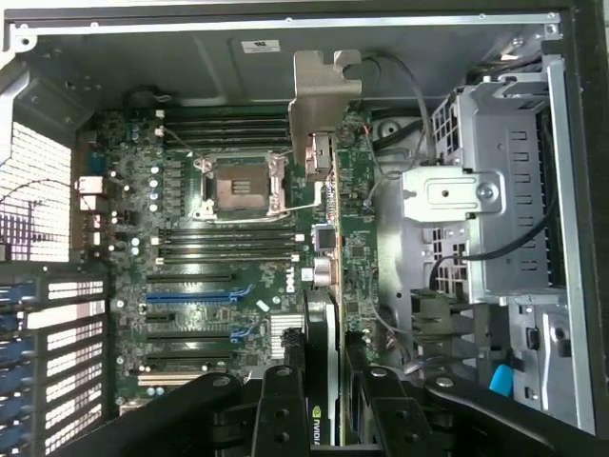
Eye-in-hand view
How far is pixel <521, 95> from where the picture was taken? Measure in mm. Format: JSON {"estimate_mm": 294}
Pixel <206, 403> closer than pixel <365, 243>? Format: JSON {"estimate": true}
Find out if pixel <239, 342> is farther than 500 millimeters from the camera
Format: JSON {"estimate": false}
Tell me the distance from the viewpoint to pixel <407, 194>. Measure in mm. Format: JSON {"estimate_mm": 322}
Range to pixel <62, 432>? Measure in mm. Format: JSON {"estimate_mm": 312}
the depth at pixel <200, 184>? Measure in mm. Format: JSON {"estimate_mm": 403}
